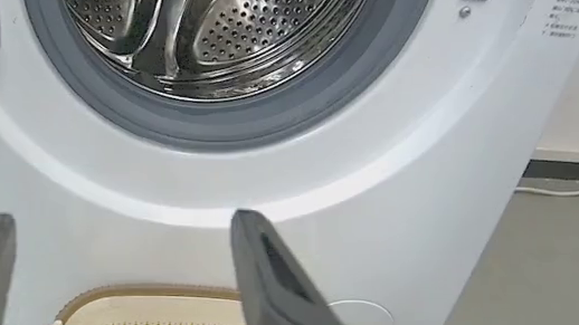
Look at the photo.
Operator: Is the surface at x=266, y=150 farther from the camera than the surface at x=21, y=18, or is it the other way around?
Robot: the surface at x=266, y=150
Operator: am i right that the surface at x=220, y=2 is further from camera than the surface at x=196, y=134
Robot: yes
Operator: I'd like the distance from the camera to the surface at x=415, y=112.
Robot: about 21.7 in
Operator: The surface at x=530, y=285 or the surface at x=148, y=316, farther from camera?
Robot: the surface at x=530, y=285
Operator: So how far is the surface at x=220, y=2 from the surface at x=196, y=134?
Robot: about 14.1 in
